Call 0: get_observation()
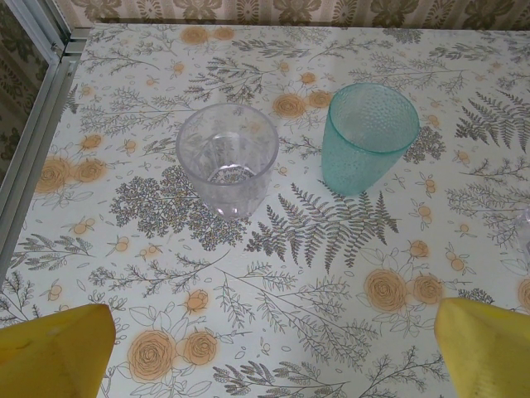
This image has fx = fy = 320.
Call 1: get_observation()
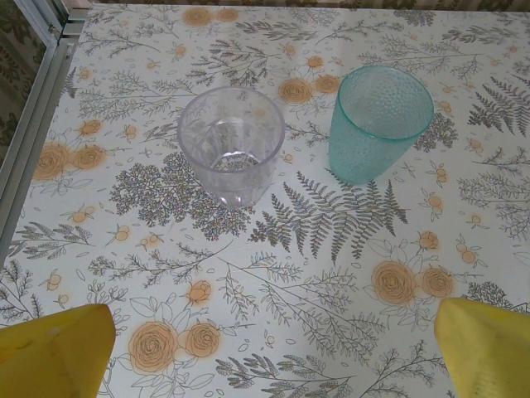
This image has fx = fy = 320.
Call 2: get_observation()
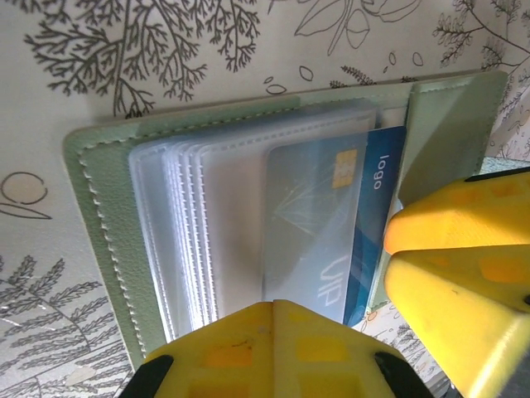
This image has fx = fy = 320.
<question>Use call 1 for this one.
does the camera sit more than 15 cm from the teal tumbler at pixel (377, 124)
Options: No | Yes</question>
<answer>Yes</answer>
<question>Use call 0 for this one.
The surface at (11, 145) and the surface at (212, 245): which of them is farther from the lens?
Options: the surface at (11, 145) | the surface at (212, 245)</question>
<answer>the surface at (11, 145)</answer>
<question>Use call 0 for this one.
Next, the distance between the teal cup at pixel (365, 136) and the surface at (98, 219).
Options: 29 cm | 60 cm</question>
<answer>29 cm</answer>
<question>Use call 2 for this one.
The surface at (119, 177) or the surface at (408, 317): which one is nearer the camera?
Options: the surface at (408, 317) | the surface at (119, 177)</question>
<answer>the surface at (119, 177)</answer>
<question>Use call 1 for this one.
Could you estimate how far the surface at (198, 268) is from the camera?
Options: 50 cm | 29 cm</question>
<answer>29 cm</answer>
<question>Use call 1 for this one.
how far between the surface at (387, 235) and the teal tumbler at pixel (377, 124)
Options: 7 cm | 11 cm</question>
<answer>11 cm</answer>
